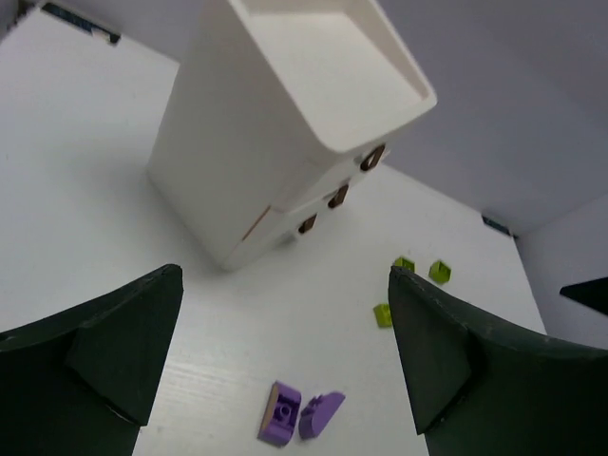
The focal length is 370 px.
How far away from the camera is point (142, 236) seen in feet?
1.518

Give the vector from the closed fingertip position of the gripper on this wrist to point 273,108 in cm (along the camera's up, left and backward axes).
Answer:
(12.5, 1.6, -17.8)

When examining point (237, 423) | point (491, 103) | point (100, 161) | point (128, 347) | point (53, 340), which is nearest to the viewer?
point (53, 340)

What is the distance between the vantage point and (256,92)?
1.083 feet

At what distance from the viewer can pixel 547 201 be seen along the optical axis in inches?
35.36

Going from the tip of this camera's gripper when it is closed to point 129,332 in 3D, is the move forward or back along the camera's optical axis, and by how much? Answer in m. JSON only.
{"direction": "back", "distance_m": 0.045}

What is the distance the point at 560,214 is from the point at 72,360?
3.647ft

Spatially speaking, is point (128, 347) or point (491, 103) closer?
point (128, 347)

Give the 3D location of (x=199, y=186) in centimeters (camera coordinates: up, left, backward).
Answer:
(5.3, 11.6, -44.2)

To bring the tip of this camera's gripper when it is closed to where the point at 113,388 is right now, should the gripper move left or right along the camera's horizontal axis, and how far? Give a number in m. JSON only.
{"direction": "left", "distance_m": 0.042}

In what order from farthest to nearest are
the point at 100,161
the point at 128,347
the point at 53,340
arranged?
the point at 100,161
the point at 128,347
the point at 53,340

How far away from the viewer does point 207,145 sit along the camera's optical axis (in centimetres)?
40.1

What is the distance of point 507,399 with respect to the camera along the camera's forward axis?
6.4 cm

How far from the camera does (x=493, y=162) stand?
0.805 metres

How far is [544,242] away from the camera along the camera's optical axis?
0.945m

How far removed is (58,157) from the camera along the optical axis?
1.503 ft

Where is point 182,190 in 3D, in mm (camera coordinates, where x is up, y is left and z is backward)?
(51, 143, -466)

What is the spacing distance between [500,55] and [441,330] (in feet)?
2.222

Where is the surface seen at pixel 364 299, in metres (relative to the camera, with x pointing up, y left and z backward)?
(-0.108, -0.107, -0.592)

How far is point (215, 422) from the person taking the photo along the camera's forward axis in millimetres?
397

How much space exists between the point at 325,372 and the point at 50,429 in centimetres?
45.2

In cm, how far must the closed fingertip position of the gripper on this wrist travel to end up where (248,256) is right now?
33.1

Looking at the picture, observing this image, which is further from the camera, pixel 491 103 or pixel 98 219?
pixel 491 103

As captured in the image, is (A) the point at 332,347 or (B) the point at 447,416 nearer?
(B) the point at 447,416

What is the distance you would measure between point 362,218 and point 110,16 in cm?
54.0

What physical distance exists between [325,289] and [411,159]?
1.323 feet

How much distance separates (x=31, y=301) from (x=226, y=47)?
0.312 metres
